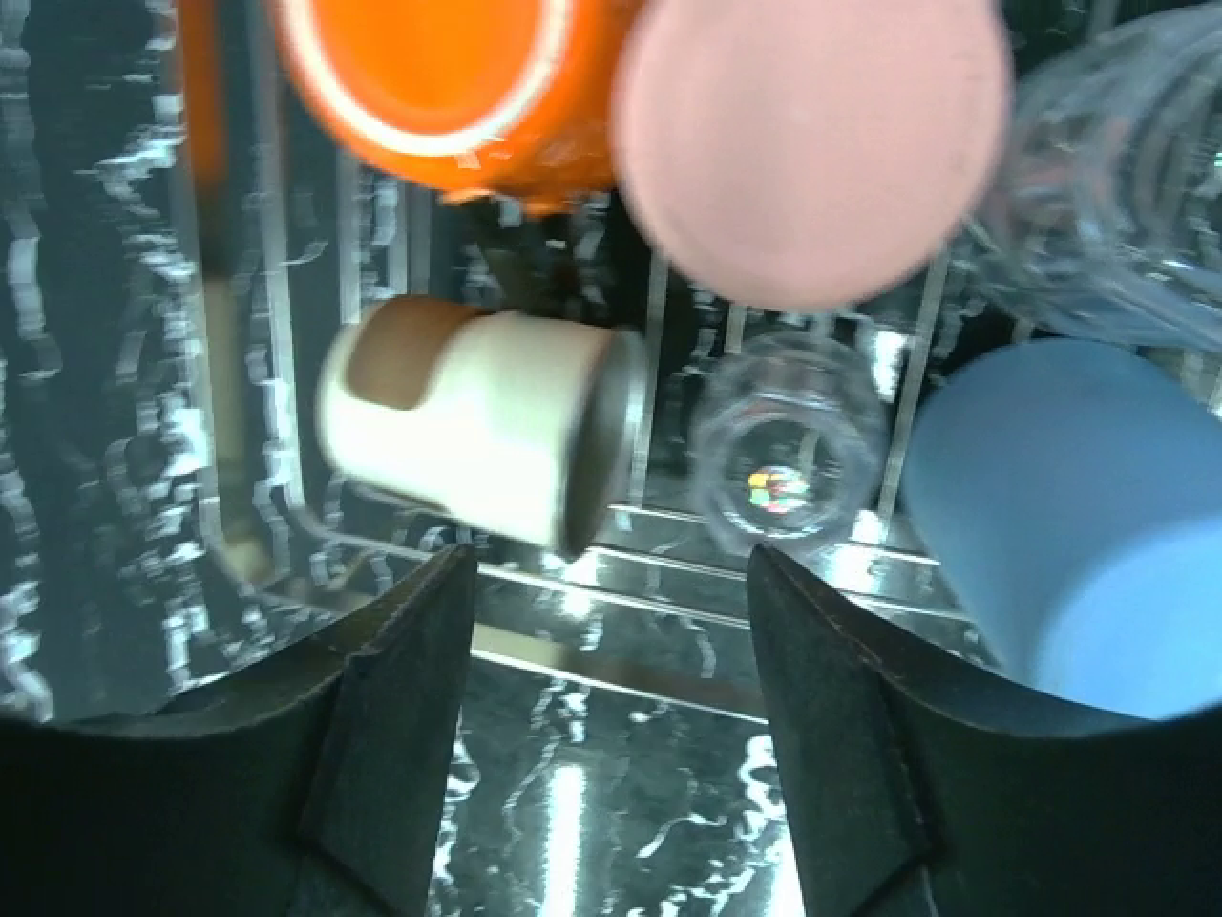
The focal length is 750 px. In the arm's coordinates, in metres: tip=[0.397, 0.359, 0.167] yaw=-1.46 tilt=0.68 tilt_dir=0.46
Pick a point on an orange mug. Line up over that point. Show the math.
Orange mug: pixel (468, 100)
Going straight down, the gripper lands at: (722, 426)
Error right in the picture ≈ -0.044 m
Error up in the picture ≈ 0.096 m
Picture right, in the arm's axes = (cos(yaw), sin(yaw)) = (cos(-1.46), sin(-1.46)) = (0.111, -0.994)
Picture up, in the arm's axes = (-sin(yaw), cos(yaw)) = (0.994, 0.111)
Move = error right * picture right + error up * picture up = -0.044 * (0.111, -0.994) + 0.096 * (0.994, 0.111) = (0.091, 0.054) m
Goal = tip + move = (0.397, 0.359) + (0.091, 0.054) = (0.488, 0.413) m
Distance to move = sqrt(0.091^2 + 0.054^2) = 0.106 m
Lined up before the move (within 0.02 m)? 0.106 >= 0.02, so no
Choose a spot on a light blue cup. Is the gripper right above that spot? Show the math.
Light blue cup: pixel (1062, 476)
Going straight down, the gripper lands at: (722, 426)
Error right in the picture ≈ 0.087 m
Error up in the picture ≈ 0.015 m (measured parallel to the ground, though from here the point appears below the landing spot)
Picture right, in the arm's axes = (cos(yaw), sin(yaw)) = (cos(-1.46), sin(-1.46)) = (0.111, -0.994)
Picture up, in the arm's axes = (-sin(yaw), cos(yaw)) = (0.994, 0.111)
Move = error right * picture right + error up * picture up = 0.087 * (0.111, -0.994) + 0.015 * (0.994, 0.111) = (0.025, -0.085) m
Goal = tip + move = (0.397, 0.359) + (0.025, -0.085) = (0.422, 0.274) m
Distance to move = sqrt(0.025^2 + (-0.085)^2) = 0.089 m
Lined up (within 0.02 m)? 0.089 >= 0.02, so no
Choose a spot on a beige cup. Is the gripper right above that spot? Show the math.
Beige cup: pixel (499, 419)
Going straight down, the gripper lands at: (722, 426)
Error right in the picture ≈ -0.049 m
Error up in the picture ≈ 0.019 m
Picture right, in the arm's axes = (cos(yaw), sin(yaw)) = (cos(-1.46), sin(-1.46)) = (0.111, -0.994)
Picture up, in the arm's axes = (-sin(yaw), cos(yaw)) = (0.994, 0.111)
Move = error right * picture right + error up * picture up = -0.049 * (0.111, -0.994) + 0.019 * (0.994, 0.111) = (0.013, 0.051) m
Goal = tip + move = (0.397, 0.359) + (0.013, 0.051) = (0.410, 0.410) m
Distance to move = sqrt(0.013^2 + 0.051^2) = 0.053 m
Lined up (within 0.02 m)? 0.053 >= 0.02, so no
